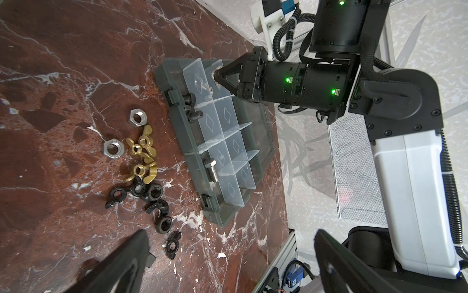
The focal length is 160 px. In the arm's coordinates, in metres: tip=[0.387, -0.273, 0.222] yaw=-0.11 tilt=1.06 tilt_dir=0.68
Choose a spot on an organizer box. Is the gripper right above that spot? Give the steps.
Organizer box: pixel (181, 132)
Spot straight below the gripper: (108, 208)
Offset right in the picture ≈ 0.085 m
Offset up in the picture ≈ 0.113 m
Picture right, in the arm's axes = (cos(yaw), sin(yaw)) = (cos(-0.11), sin(-0.11)) = (0.994, -0.110)
Picture up, in the arm's axes = (-sin(yaw), cos(yaw)) = (0.110, 0.994)
Move = offset right × picture right + offset up × picture up = 0.085 × (0.994, -0.110) + 0.113 × (0.110, 0.994) = (0.097, 0.103) m
Target = tip + move = (0.387, -0.273) + (0.097, 0.103) = (0.484, -0.170) m
Length of the move = √(0.097² + 0.103²) = 0.141 m
Lined up (within 0.02 m)? 0.141 ≥ 0.02, so no
